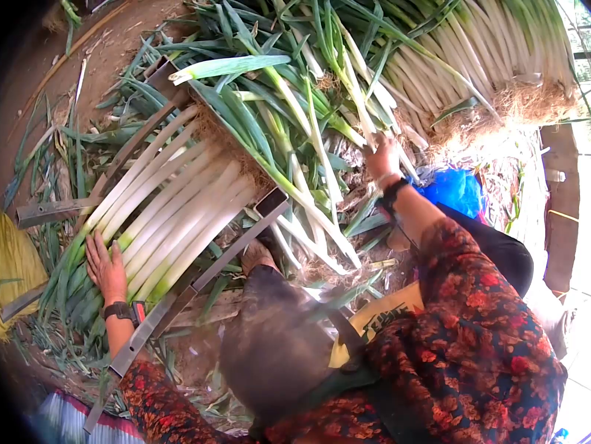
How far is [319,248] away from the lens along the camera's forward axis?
626 mm

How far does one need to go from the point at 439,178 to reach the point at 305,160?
1.469ft

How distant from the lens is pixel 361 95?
51.1 cm

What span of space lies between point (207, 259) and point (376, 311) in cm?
44.5

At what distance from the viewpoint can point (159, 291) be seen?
38.9 centimetres

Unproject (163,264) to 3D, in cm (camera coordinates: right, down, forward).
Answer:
(-26.2, 8.0, 38.7)

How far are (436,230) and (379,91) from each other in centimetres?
42.6

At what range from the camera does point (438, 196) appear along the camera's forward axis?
59.7 centimetres

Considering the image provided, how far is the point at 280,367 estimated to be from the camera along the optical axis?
0.190 m

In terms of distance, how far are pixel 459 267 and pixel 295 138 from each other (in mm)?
479

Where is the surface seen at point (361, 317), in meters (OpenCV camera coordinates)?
(0.124, 0.183, 0.396)

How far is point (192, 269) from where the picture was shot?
1.899ft

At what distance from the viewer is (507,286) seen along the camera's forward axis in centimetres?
15.9

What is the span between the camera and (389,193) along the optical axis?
424 millimetres

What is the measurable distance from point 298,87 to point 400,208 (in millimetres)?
392

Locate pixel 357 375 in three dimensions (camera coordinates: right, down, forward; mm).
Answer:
(67, 175, 209)

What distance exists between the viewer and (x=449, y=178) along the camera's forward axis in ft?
2.025
